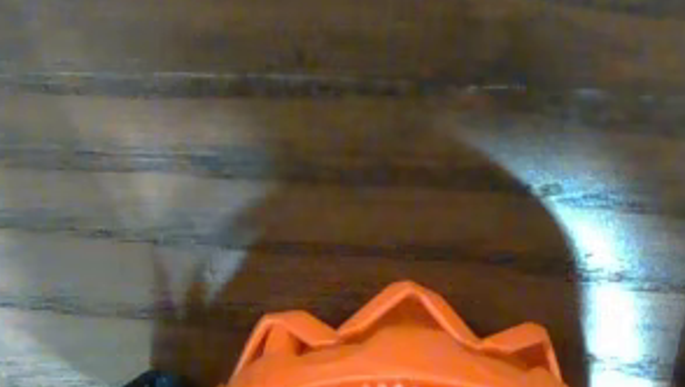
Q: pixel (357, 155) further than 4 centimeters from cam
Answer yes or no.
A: Yes.
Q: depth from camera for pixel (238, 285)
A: 9.0 centimeters.
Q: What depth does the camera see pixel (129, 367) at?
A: 9.9 centimeters.
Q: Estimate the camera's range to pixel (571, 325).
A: 8.9 centimeters.
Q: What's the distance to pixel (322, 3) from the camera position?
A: 7.2 centimeters.
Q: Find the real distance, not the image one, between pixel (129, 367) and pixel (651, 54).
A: 7.2 centimeters.
